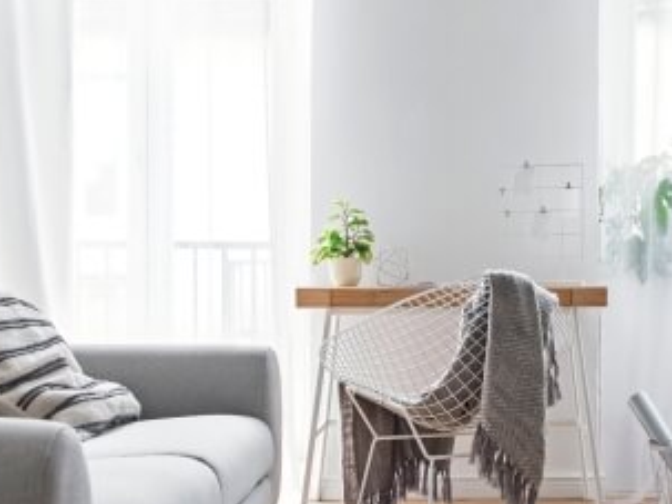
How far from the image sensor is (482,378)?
9.63ft

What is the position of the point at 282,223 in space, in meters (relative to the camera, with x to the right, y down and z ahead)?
(-0.18, -0.10, 3.93)

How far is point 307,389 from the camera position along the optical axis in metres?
3.89

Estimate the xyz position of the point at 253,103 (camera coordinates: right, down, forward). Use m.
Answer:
(-0.28, -0.52, 4.03)

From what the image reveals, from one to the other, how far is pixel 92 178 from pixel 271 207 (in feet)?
2.19

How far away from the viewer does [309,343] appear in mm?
3913

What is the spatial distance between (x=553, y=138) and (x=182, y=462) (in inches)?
93.7

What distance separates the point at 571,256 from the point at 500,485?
115 centimetres

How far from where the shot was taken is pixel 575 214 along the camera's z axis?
3.90m

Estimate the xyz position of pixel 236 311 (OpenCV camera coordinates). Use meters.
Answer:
(-0.35, 0.22, 4.00)

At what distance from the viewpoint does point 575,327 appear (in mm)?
3563

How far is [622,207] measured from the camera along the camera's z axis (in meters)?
3.88

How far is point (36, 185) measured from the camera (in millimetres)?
3924

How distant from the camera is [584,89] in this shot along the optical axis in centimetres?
393

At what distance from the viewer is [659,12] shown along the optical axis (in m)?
3.93

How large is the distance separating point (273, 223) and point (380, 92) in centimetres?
61

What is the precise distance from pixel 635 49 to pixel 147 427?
239cm
